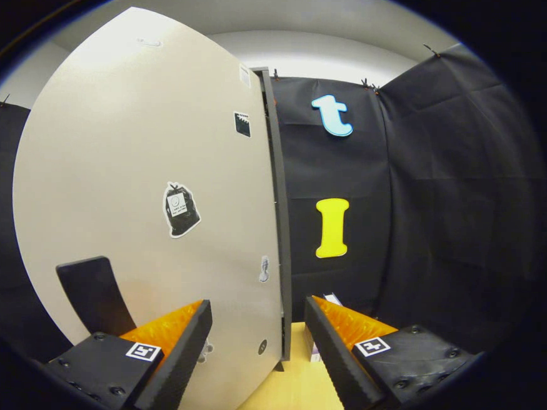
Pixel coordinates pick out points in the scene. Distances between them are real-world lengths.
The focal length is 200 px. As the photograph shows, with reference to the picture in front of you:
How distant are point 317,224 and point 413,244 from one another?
0.473m

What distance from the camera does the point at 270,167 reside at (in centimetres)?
35.8

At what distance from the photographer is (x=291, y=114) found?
0.847 metres

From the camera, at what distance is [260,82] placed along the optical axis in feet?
1.164

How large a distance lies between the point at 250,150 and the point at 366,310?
1.105 metres

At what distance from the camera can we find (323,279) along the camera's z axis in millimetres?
863

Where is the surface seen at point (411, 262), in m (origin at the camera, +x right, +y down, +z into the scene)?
(0.645, 0.292, 0.757)

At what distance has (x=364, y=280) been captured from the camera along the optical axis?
883mm

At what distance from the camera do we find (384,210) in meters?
0.885

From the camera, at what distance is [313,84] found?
86.5cm

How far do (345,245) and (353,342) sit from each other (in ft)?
2.801

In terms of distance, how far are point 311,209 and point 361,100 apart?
2.376ft

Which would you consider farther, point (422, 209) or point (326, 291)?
point (326, 291)

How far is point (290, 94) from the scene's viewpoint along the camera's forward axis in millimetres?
852

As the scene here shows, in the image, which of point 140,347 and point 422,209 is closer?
point 140,347

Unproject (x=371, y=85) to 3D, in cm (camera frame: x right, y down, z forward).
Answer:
(58.6, -80.0, 88.9)

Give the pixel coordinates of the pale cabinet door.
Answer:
[145,188]

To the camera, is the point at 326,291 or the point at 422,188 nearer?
the point at 422,188
